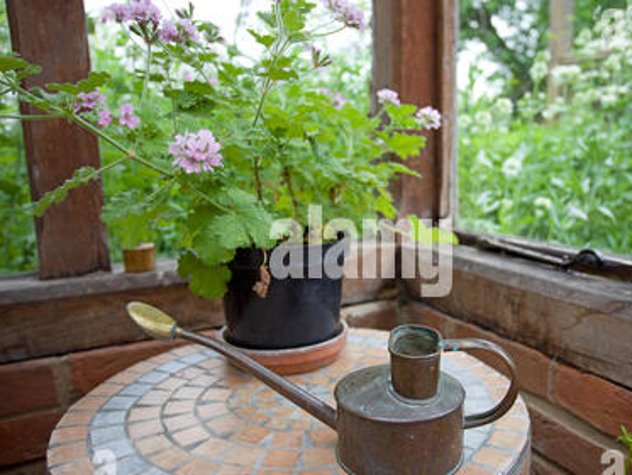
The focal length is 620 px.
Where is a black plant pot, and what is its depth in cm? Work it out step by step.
Pixel: (285, 299)
Endpoints: (226, 323), (341, 275)
Size in pixels = √((341 − 226)² + (323 − 275)²) = 125 px
Real size ≈ 16.4 cm
Depth = focal length × real size / size in pixels = 620 × 16.4 / 125 = 81.3 cm
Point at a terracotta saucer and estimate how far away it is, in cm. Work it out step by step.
Pixel: (297, 355)
Endpoints: (217, 338), (341, 350)
Size in pixels = √((341 − 217)² + (350 − 338)²) = 125 px
Real size ≈ 16.6 cm
Depth = focal length × real size / size in pixels = 620 × 16.6 / 125 = 82.3 cm
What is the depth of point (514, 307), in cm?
109.6
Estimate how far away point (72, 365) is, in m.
1.052
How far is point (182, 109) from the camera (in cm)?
78.2
